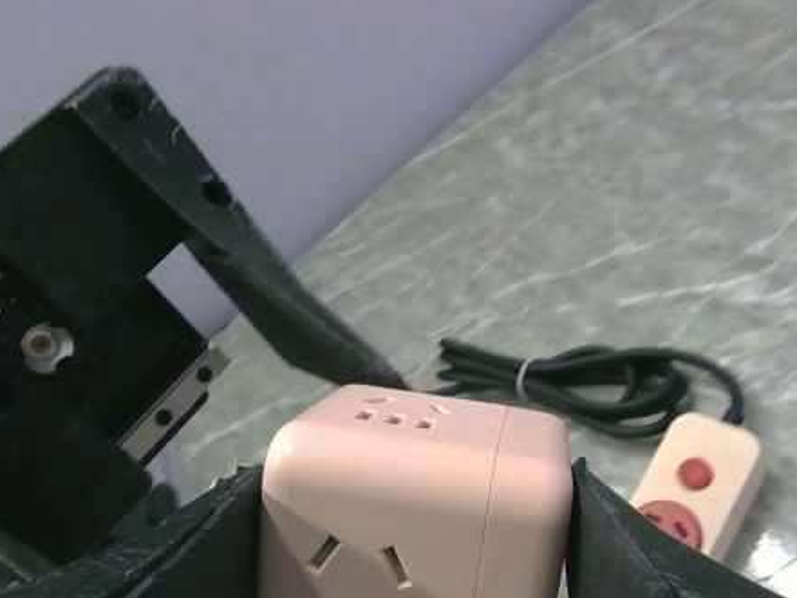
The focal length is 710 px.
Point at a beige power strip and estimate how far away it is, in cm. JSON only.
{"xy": [702, 481], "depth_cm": 34.3}
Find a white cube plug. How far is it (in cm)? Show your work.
Position in the image: (416, 508)
Endpoints: (261, 533), (558, 579)
Size in the image = sqrt((558 - 261)^2 + (579 - 533)^2) = 301 px
True size ≈ 5.5 cm
Distance = focal length * true size / size in the image = 710 * 5.5 / 301 = 13.0 cm
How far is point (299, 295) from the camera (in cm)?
19.7
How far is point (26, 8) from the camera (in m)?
0.543
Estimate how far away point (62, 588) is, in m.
0.086
